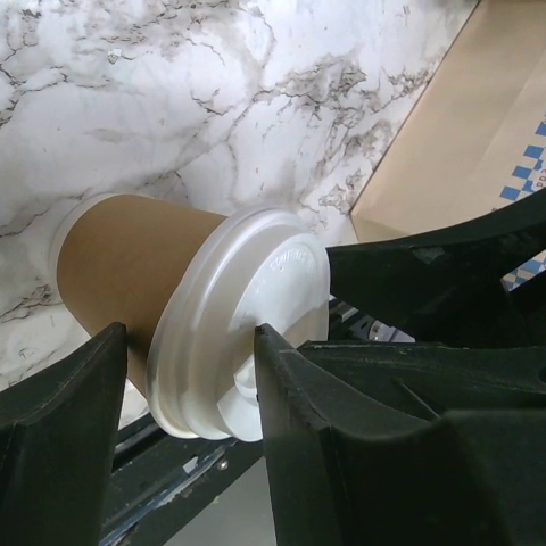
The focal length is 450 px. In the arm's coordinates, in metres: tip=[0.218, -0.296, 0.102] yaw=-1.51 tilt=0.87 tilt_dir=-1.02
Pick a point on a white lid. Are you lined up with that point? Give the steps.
White lid: pixel (259, 272)
Where the gripper would land if lowered vertically: (189, 334)
Error right in the picture ≈ 0.017 m
Error up in the picture ≈ 0.022 m
Picture right, in the arm's axes = (cos(yaw), sin(yaw)) = (cos(-1.51), sin(-1.51)) = (0.061, -0.998)
Picture up, in the arm's axes = (-sin(yaw), cos(yaw)) = (0.998, 0.061)
Move = error right × picture right + error up × picture up = 0.017 × (0.061, -0.998) + 0.022 × (0.998, 0.061) = (0.023, -0.016) m
New position = tip + move = (0.218, -0.296) + (0.023, -0.016) = (0.241, -0.312) m
Distance to move = √(0.023² + (-0.016)²) = 0.028 m
Lined up (within 0.02 m)? 0.028 ≥ 0.02, so no
